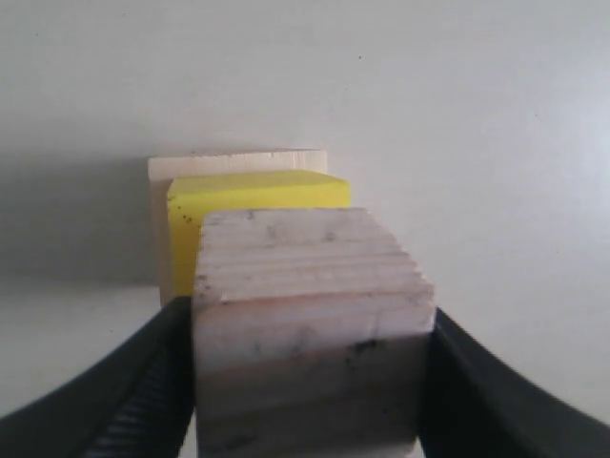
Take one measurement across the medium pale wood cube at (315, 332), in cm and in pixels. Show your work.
Physical span ~ 4.7 cm
Endpoints: (193, 333), (429, 332)
Apparent span = sqrt((429 - 193)**2 + (333 - 332)**2) = 236 px
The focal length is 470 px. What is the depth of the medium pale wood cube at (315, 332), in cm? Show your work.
Depth = focal length * physical span / apparent span = 470 * 4.7 / 236 = 9.4 cm
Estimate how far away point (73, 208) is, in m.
0.268
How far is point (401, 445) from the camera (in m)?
0.061
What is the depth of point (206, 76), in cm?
27.7
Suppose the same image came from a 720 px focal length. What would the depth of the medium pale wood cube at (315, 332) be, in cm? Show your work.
Depth = focal length * physical span / apparent span = 720 * 4.7 / 236 = 14.3 cm
